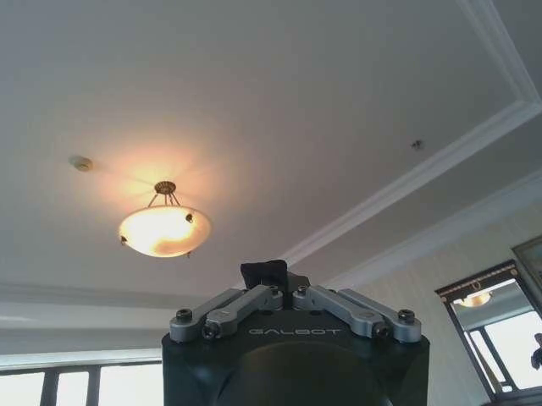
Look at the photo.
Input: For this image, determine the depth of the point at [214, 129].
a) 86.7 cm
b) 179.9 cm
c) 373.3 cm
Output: b
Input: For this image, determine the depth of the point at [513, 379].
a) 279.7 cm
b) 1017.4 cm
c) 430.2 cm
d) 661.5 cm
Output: a
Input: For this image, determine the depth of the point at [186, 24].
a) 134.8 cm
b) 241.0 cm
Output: a
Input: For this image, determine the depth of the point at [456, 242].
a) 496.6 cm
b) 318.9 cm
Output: b
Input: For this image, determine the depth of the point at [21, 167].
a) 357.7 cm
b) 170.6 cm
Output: b
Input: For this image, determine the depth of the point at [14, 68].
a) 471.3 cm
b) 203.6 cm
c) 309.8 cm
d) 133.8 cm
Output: d
